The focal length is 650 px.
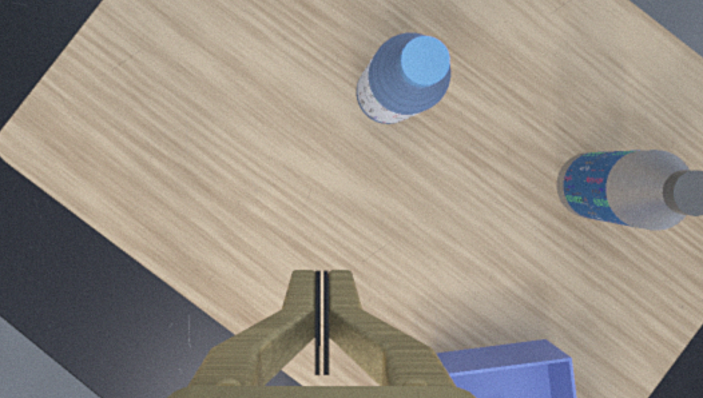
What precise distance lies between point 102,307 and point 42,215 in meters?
0.10

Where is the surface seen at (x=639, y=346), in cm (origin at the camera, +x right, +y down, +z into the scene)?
(25.6, 13.1, 60.5)

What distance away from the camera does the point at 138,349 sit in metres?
0.57

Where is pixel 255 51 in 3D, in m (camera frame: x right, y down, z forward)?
(-0.084, -0.130, 0.565)

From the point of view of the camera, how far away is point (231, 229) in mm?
572

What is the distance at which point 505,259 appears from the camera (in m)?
0.59

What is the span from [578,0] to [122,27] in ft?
1.33

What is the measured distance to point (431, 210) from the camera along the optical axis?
58.4 centimetres

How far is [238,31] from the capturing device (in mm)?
563

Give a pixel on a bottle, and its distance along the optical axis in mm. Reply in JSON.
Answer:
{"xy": [404, 78], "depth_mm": 408}

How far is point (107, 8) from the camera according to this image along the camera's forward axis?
1.816 feet

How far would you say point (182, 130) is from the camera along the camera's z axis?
564 mm

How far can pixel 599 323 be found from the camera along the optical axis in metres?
0.60
